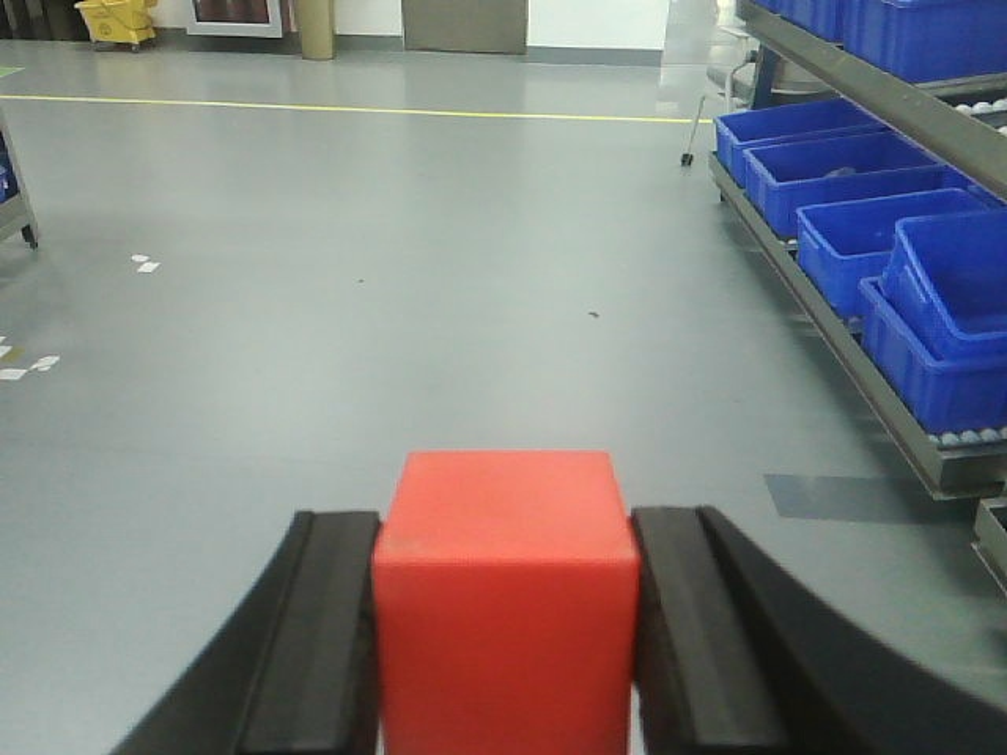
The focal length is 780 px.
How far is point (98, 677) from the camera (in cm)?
121.3
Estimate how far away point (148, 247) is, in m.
2.566
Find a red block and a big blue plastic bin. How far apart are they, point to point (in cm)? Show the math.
Red block: at (509, 559), depth: about 9.8 cm
Big blue plastic bin: at (952, 394), depth: about 135.6 cm
Gap across the image: about 79.4 cm
Depth gap = 135.6 - 9.8 = 125.8 cm
Total distance = sqrt(gap across the image^2 + depth gap^2) = sqrt(79.4^2 + 125.8^2) = 148.8 cm
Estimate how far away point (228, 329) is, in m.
2.113
